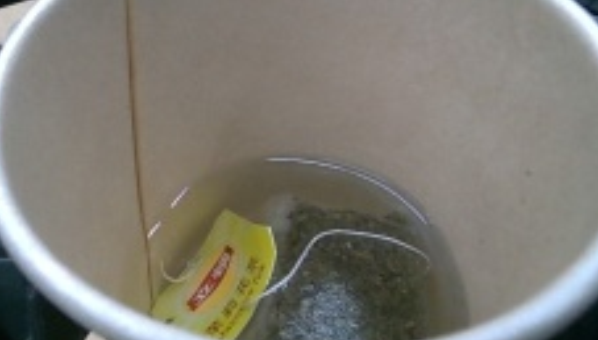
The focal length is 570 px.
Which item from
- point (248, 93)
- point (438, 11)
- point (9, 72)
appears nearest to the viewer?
point (9, 72)

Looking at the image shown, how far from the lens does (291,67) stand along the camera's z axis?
113mm

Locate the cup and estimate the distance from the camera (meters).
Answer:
(317,133), 0.130 meters

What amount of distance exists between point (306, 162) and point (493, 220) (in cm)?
5.2

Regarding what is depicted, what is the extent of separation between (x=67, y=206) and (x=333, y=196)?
72mm

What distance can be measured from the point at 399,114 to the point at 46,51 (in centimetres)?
6.6

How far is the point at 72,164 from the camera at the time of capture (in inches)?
3.18

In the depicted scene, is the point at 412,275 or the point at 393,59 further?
the point at 412,275

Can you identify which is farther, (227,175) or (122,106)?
(227,175)

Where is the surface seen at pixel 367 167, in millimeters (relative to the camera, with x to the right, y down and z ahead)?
(15, -1, 132)

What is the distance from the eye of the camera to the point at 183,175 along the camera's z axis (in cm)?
12.6

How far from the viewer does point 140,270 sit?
123mm

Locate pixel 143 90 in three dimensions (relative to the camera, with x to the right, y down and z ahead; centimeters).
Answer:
(-2.7, -1.4, 9.6)

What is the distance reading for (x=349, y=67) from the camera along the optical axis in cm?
11.0

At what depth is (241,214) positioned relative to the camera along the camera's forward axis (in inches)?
5.47

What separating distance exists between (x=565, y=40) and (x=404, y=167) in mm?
51

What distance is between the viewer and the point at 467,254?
10.4 cm

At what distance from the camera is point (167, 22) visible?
0.091m

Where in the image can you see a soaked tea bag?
(349,293)
